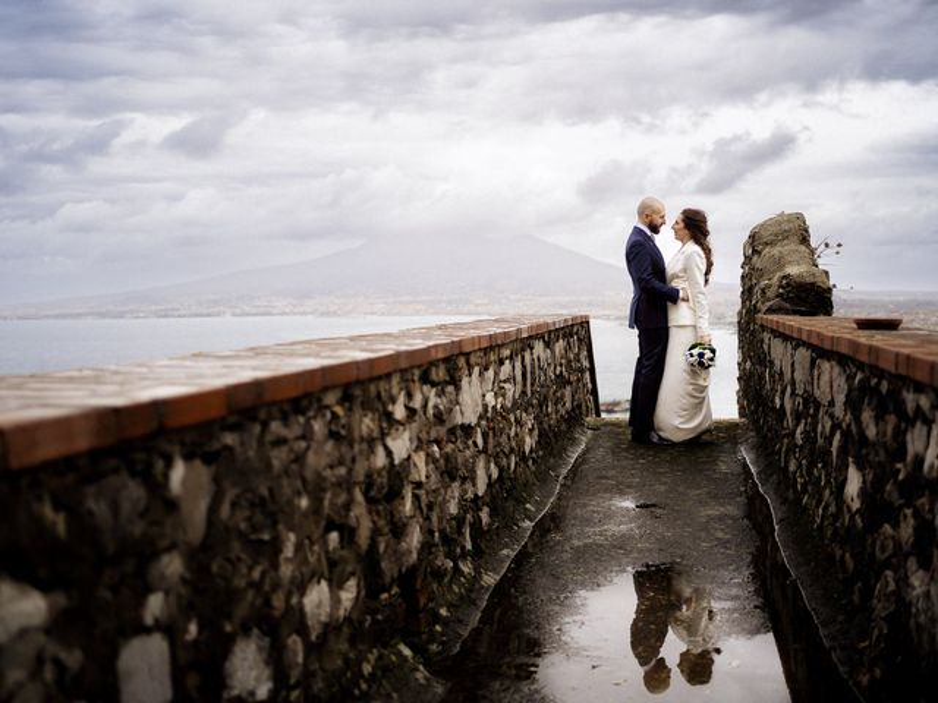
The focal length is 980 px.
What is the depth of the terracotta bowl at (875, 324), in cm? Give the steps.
Opposite edges: (853, 322), (902, 323)
Physical size: about 29.9 cm
Size in pixels = sqrt((902 - 853)^2 + (323 - 322)^2) = 49 px
Depth = focal length * physical size / size in pixels = 980 * 29.9 / 49 = 598.0 cm
